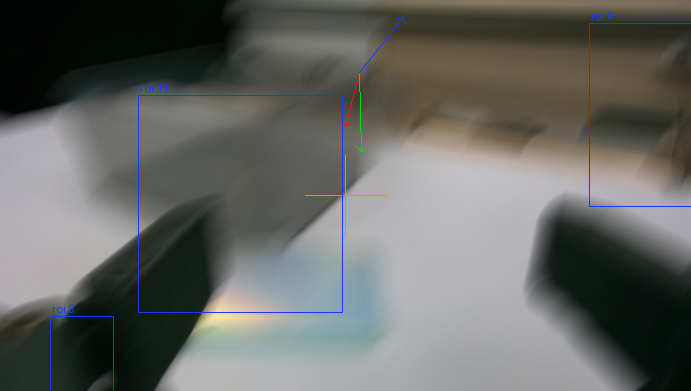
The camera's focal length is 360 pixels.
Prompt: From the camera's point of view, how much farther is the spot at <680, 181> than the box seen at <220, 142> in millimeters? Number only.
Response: 955

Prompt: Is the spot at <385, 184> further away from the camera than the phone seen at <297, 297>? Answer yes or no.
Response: yes

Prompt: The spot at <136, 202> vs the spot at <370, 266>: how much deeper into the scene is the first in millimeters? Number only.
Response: 68

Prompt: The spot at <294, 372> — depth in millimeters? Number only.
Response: 174

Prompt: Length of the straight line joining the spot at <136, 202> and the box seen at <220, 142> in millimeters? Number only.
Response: 148

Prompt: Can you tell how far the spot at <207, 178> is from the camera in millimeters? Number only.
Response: 238

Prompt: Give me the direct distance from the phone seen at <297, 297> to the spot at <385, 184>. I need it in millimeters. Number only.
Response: 158

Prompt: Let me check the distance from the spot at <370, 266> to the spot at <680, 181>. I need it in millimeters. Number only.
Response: 1440

